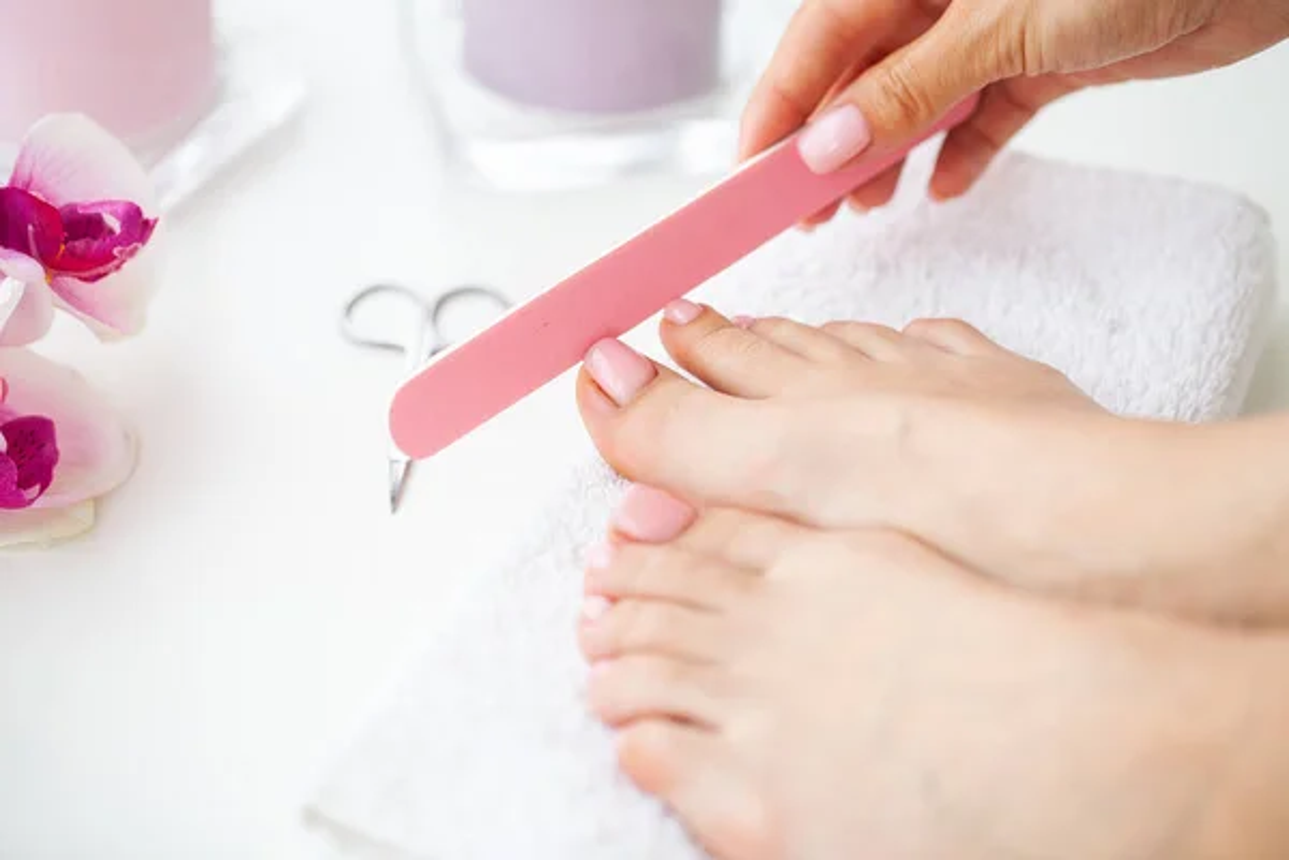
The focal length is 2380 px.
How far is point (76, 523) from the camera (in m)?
0.63
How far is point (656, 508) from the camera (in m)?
0.62
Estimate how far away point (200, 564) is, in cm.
62.8
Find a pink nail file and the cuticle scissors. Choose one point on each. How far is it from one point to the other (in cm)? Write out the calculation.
Pink nail file: pixel (621, 293), depth ≈ 64.6 cm
Cuticle scissors: pixel (415, 347), depth ≈ 67.9 cm
Gap across the image ≈ 6.1 cm
Depth gap = 67.9 - 64.6 = 3.3 cm
Total distance = sqrt(gap across the image^2 + depth gap^2) = sqrt(6.1^2 + 3.3^2) = 6.9 cm
